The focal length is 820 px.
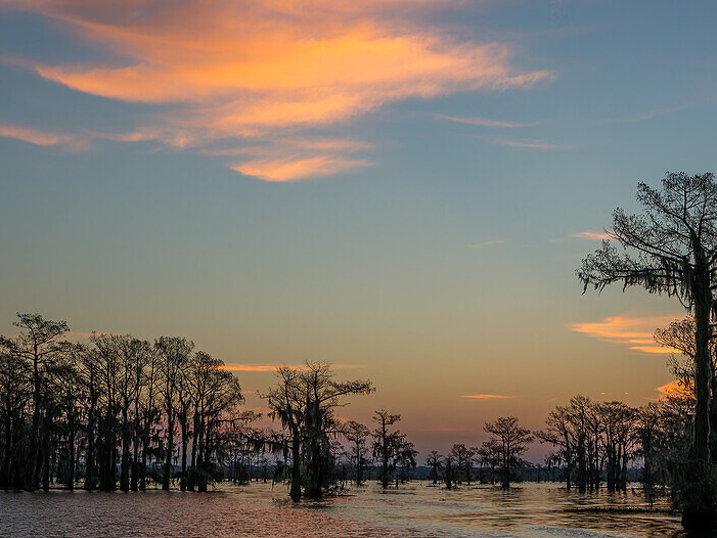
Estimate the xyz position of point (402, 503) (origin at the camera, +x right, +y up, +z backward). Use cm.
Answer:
(364, -1950, -6744)

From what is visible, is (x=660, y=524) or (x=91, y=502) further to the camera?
(x=91, y=502)

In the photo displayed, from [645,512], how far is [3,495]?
52.2 meters

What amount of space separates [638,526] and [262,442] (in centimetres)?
4418

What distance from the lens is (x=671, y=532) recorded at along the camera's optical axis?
1435 inches

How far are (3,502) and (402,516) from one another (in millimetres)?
28690

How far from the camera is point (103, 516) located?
45392mm

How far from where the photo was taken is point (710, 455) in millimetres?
34670

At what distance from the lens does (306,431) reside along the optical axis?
66.8m

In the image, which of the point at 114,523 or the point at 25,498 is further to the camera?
the point at 25,498

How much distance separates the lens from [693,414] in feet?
117

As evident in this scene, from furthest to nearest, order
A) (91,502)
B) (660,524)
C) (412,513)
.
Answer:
(91,502), (412,513), (660,524)

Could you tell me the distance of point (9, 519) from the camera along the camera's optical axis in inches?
1606

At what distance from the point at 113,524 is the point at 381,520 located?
14.4 m

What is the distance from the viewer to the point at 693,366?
1486 inches

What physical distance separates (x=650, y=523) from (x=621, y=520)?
337 centimetres

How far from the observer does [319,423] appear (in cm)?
6624

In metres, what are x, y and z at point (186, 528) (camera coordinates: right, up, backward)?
(-7.99, -12.07, -37.73)

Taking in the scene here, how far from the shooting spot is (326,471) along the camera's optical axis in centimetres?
6992

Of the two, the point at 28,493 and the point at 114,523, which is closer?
the point at 114,523

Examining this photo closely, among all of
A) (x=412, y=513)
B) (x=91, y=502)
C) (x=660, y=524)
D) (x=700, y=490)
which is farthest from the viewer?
(x=91, y=502)

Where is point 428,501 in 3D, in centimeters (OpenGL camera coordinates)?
(617, -2069, -7216)

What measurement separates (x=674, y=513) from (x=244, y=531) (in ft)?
99.9
